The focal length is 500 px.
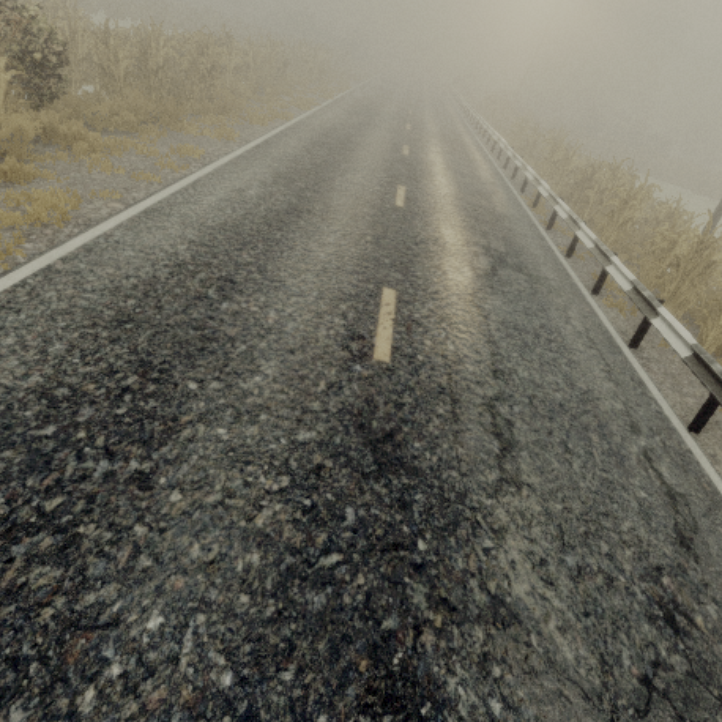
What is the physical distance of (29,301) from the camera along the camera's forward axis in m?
4.85

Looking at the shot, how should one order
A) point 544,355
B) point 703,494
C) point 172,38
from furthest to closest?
point 172,38, point 544,355, point 703,494

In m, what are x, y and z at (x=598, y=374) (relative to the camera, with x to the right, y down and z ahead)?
(3.02, 0.16, 6.17)

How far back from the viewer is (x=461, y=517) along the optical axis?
370cm

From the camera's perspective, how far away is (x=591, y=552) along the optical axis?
12.2 ft

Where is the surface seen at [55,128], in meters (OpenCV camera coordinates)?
(-5.29, -4.11, 9.09)

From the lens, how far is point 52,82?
10450 millimetres

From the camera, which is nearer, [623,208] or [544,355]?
[544,355]

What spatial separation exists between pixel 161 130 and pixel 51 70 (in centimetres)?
220

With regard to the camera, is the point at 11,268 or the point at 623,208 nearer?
the point at 11,268

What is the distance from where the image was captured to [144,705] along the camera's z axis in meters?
2.46

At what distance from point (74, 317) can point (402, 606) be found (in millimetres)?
3741

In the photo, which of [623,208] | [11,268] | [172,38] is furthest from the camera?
[172,38]

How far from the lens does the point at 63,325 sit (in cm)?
463

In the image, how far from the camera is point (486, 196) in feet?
43.3

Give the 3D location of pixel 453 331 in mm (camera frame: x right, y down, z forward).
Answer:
(1143, -372, 6063)

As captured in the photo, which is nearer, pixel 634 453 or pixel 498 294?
pixel 634 453

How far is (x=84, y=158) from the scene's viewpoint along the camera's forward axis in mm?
8731

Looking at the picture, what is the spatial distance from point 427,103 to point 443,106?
2492mm

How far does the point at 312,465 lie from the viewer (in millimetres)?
3804

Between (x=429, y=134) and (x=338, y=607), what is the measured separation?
806 inches

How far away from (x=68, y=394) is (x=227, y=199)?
5.12 meters
